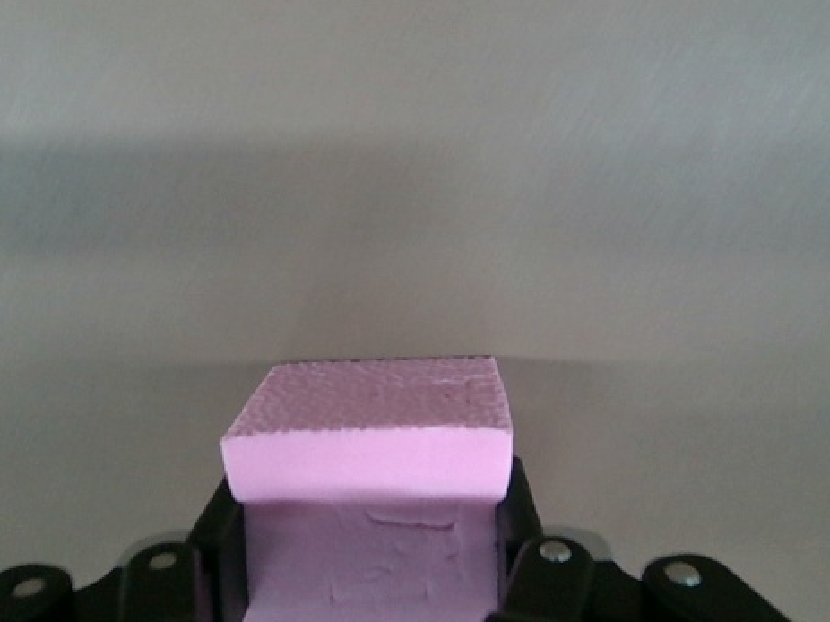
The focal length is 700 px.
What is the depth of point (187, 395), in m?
0.191
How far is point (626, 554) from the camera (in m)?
0.196
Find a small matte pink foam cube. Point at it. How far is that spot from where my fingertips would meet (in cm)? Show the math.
Where the fingertips would meet: at (376, 490), depth ~ 16.4 cm
Small matte pink foam cube: at (336, 431), depth ~ 13.4 cm
Forward = object depth - fingertip depth = 13.4 - 16.4 = -3.0 cm
Right of the fingertips ~ -0.6 cm
Down from the fingertips ~ -2.2 cm
Total distance = sqrt(forward**2 + right**2 + down**2) = sqrt((-3.0)**2 + (-0.6)**2 + (-2.2)**2) = 3.8 cm
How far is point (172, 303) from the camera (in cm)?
18.9
